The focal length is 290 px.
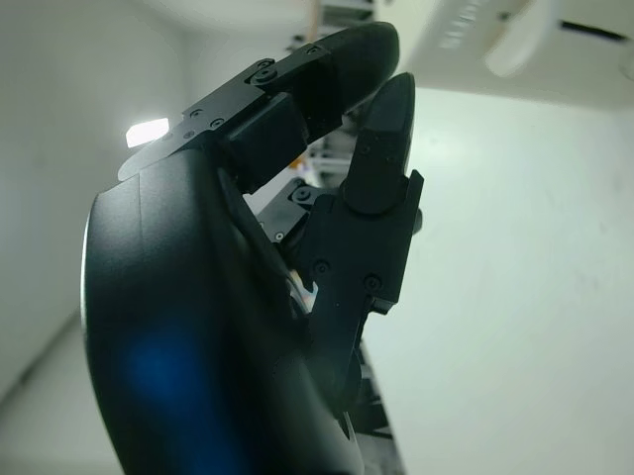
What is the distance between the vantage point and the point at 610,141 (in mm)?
197

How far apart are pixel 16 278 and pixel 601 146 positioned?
13.311ft

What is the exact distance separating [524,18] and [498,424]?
0.35 m

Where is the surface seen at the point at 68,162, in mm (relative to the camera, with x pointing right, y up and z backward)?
(-2604, 725, -3160)

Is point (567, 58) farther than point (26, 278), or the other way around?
point (26, 278)

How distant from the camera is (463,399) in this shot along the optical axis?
34.8cm

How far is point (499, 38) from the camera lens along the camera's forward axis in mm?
131

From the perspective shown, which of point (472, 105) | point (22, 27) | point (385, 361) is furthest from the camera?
point (22, 27)

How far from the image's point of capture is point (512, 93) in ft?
0.55

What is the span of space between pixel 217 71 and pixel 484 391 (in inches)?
209.52

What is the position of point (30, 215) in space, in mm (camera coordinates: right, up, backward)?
(-2756, 143, -2861)

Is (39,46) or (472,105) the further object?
(39,46)

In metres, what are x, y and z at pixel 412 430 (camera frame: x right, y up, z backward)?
(0.167, -0.326, -0.474)

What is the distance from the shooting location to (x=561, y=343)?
229 millimetres

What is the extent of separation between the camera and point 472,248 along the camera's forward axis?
34.0 centimetres

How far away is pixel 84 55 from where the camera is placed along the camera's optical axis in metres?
3.17

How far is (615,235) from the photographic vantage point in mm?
192

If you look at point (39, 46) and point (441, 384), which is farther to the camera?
point (39, 46)

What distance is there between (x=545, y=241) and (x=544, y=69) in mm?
157

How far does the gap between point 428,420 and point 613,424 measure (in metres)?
0.28

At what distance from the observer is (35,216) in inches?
114.21

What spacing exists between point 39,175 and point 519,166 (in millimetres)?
3927

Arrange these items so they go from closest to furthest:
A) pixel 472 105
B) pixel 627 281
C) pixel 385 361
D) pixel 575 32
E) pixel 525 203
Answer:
1. pixel 575 32
2. pixel 627 281
3. pixel 525 203
4. pixel 472 105
5. pixel 385 361
